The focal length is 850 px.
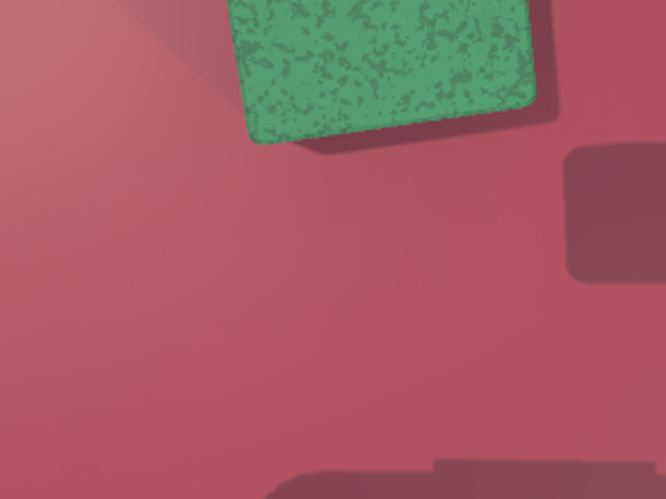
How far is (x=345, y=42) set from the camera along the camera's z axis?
6.65 inches

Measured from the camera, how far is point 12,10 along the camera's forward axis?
0.197 metres

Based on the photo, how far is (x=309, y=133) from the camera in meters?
0.172

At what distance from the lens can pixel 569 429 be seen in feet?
0.735

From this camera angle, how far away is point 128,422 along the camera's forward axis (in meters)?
0.219

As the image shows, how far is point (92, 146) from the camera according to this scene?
204 mm

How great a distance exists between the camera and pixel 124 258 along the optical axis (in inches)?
8.28

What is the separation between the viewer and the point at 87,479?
0.222 m
